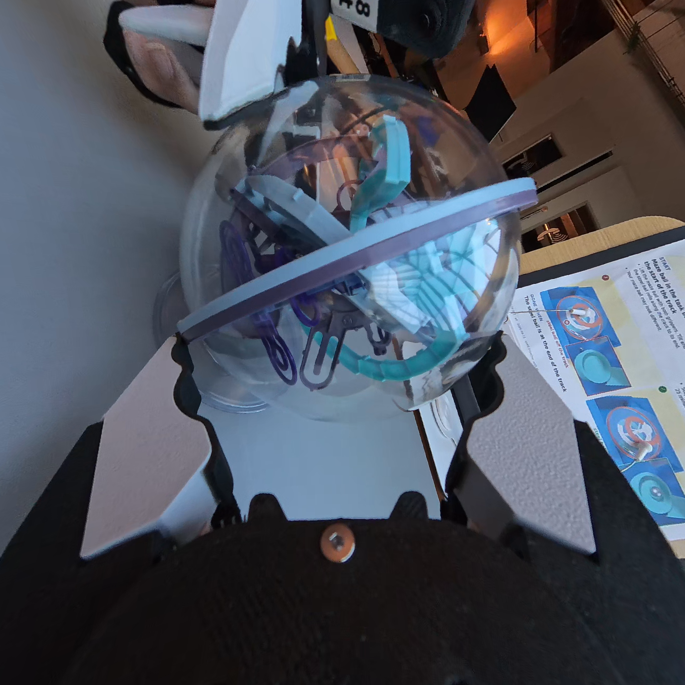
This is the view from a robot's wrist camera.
less depth (the surface at (19,7) vs the surface at (272,15)): the surface at (272,15)
range the surface at (155,248) to the surface at (508,127): 571.2 cm
the surface at (155,248) distance to camera: 17.9 cm
the surface at (523,174) camera depth: 405.4 cm
estimated 3D distance, the surface at (19,7) to the surface at (639,308): 55.3 cm
3D distance between the surface at (523,174) and the surface at (92,434): 533.3 cm
